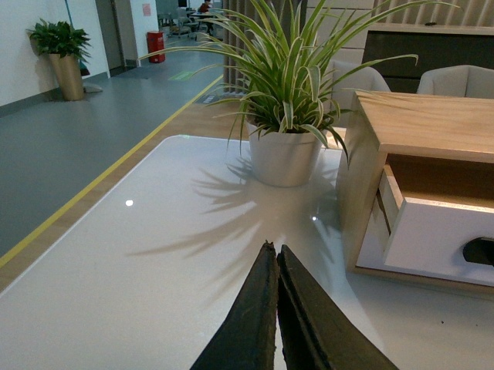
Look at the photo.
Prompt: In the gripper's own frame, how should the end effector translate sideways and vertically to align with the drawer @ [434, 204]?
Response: right: 15.8 centimetres / down: 7.7 centimetres

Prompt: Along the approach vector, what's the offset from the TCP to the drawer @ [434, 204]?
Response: 15.0 centimetres

